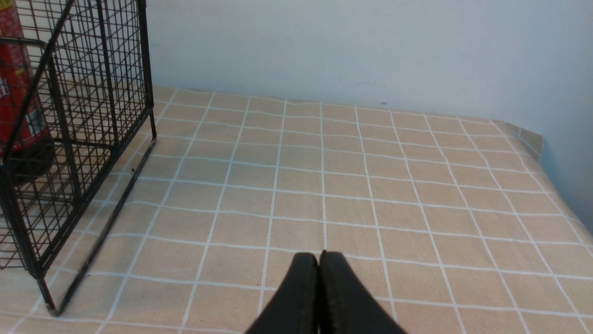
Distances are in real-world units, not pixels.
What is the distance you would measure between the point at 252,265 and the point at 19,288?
0.163 m

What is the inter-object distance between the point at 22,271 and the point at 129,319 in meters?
0.093

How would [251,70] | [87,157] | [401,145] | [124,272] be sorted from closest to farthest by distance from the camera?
[124,272], [87,157], [401,145], [251,70]

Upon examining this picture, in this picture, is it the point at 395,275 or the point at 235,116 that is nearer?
the point at 395,275

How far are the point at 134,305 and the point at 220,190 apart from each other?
0.465 ft

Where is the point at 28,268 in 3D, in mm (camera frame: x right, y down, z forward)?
(-167, 56, 253)

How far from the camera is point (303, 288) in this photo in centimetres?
9.3

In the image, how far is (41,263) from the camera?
0.261 metres

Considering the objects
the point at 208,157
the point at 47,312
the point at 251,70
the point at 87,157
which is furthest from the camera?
the point at 251,70

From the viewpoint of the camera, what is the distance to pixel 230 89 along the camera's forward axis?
0.603 metres

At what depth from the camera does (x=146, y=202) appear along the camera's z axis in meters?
0.383

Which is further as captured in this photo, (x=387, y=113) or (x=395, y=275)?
(x=387, y=113)

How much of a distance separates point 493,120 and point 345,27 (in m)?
0.251

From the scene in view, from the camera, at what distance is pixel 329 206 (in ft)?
1.334

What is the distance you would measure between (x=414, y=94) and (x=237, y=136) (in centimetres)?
26.6

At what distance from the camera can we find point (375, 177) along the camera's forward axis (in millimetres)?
456

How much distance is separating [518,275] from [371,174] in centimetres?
17.2

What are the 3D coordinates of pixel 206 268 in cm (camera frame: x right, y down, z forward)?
(-7.7, 7.3, 33.0)

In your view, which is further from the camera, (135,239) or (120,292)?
(135,239)

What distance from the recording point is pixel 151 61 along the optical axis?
0.579 meters

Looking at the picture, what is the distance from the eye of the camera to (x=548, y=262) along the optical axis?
37.1 cm

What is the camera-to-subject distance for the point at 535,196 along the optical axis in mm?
454

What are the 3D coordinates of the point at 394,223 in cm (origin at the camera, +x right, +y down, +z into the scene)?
(8.4, 4.6, 39.5)
